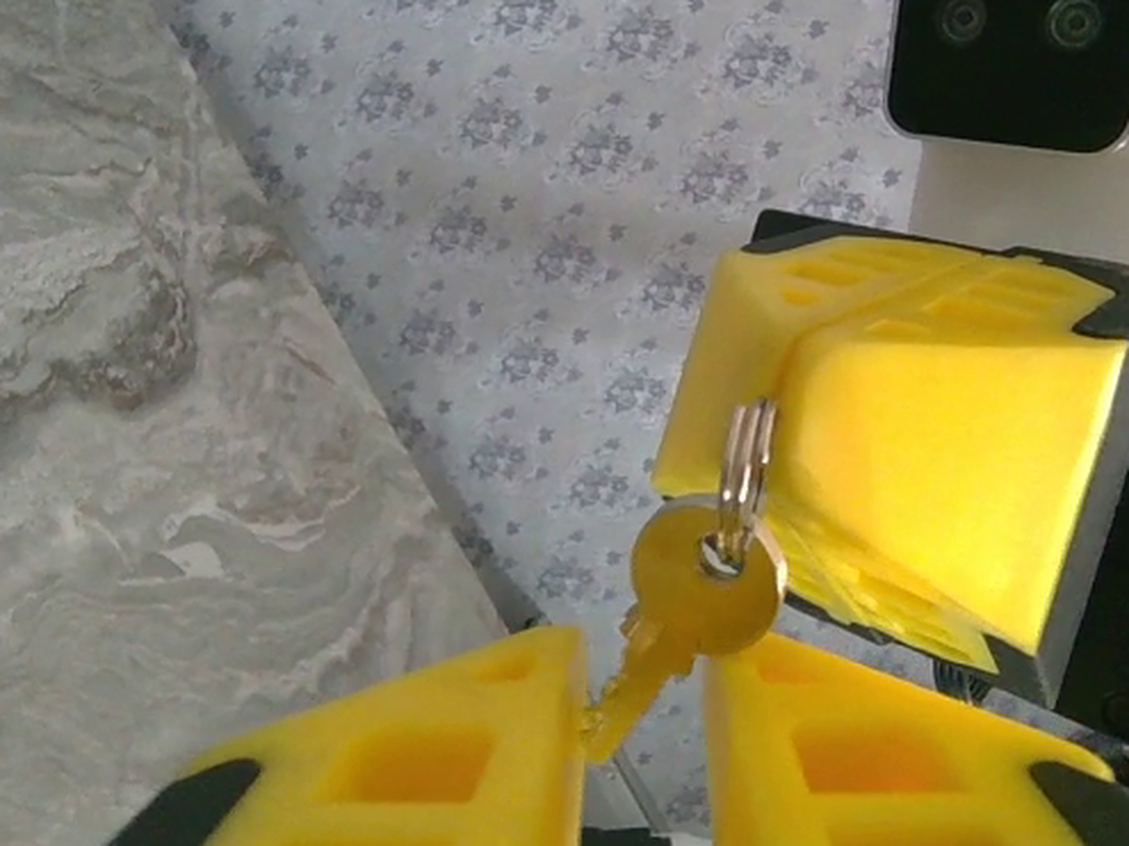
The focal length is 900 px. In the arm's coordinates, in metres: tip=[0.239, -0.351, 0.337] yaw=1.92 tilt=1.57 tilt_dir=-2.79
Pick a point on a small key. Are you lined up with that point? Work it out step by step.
Small key: pixel (699, 607)
Going straight down, the gripper lands at: (644, 673)
Offset right in the picture ~ -0.011 m (measured parallel to the ground, though from here the point appears right of the landing spot)
Offset up in the picture ~ -0.008 m (measured parallel to the ground, though from here the point appears above the landing spot)
Picture right, in the arm's axes = (cos(yaw), sin(yaw)) = (cos(1.92), sin(1.92)) = (-0.342, 0.940)
Picture up, in the arm's axes = (-sin(yaw), cos(yaw)) = (-0.940, -0.342)
Move = offset right * picture right + offset up * picture up = -0.011 * (-0.342, 0.940) + (-0.008) * (-0.940, -0.342) = (0.011, -0.008) m
Target = tip + move = (0.239, -0.351) + (0.011, -0.008) = (0.250, -0.359) m
Distance to move = sqrt(0.011**2 + (-0.008)**2) = 0.014 m
Lined up (within 0.02 m)? 0.014 < 0.02, so yes
